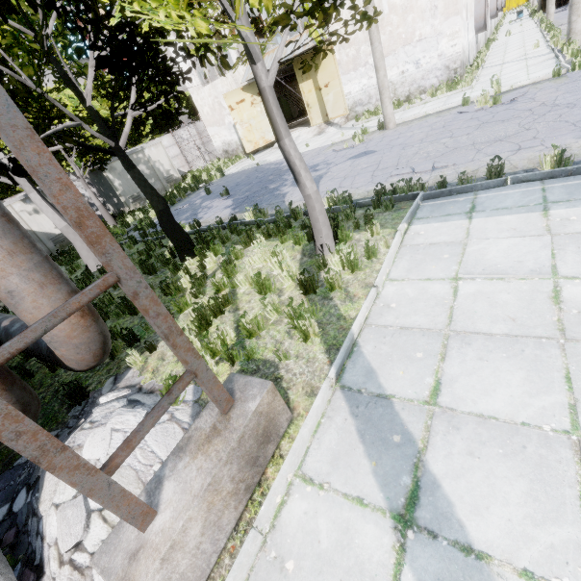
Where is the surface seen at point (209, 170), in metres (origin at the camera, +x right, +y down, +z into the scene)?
(-6.35, -9.35, 24.32)

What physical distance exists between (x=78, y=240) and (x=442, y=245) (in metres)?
12.3

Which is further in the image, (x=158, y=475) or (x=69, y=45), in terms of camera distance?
(x=69, y=45)

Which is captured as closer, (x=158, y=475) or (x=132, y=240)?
(x=158, y=475)

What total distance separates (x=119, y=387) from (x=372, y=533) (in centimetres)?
426

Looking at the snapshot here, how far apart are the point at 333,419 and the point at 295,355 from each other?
1.13 metres

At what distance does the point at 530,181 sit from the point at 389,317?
4.08m

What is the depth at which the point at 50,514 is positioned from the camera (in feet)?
9.97

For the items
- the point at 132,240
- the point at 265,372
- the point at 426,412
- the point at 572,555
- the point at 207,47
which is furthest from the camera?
the point at 132,240

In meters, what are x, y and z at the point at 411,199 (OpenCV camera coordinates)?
(2.63, -1.98, 6.71)

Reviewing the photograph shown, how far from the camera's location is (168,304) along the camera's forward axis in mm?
6902

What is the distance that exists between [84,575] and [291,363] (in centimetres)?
273

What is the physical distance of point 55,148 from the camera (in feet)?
23.5

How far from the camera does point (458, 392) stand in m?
2.84

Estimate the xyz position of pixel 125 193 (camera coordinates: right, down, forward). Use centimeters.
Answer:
(-1122, -656, 2121)

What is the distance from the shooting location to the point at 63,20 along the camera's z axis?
8.87m

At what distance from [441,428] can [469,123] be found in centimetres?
1066

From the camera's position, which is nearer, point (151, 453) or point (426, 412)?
point (426, 412)

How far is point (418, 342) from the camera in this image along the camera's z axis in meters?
3.49

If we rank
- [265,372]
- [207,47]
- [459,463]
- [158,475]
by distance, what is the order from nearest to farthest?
[459,463]
[158,475]
[265,372]
[207,47]

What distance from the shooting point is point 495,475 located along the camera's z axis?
2.23 meters

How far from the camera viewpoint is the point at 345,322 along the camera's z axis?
4.23 meters

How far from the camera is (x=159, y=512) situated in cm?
232
